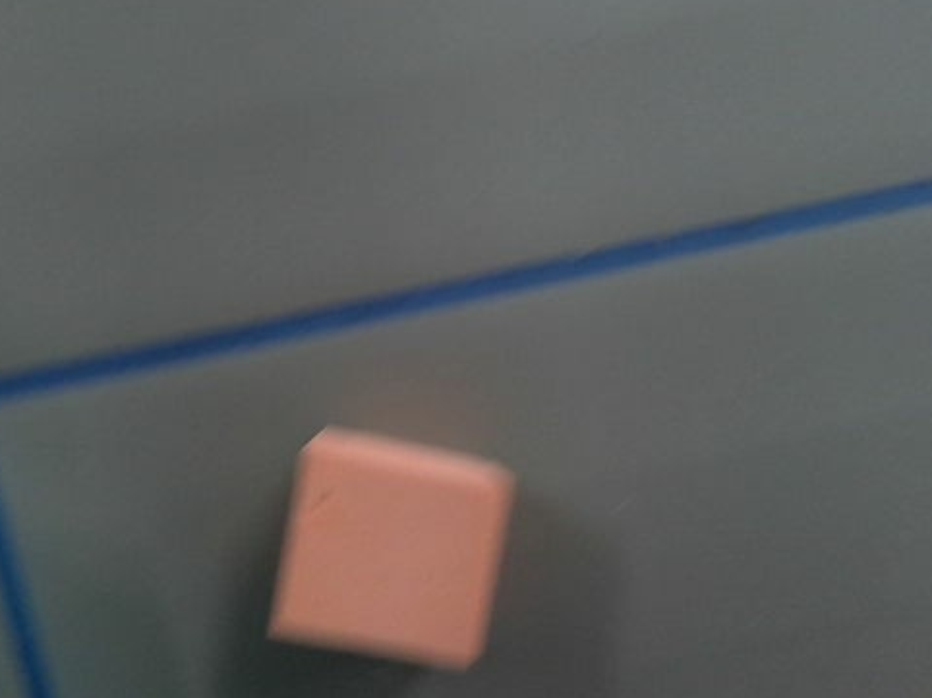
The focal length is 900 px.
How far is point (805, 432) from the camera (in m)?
0.337
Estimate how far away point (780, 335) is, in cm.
33.5
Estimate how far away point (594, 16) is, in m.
0.326
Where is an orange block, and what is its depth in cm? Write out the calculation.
Pixel: (397, 524)
Edges: (288, 530), (497, 567)
Size in pixels = √((497 - 288)² + (567 - 530)²) = 212 px
Real size ≈ 6.6 cm
Distance = focal length · real size / size in pixels = 900 · 6.6 / 212 = 28.0 cm
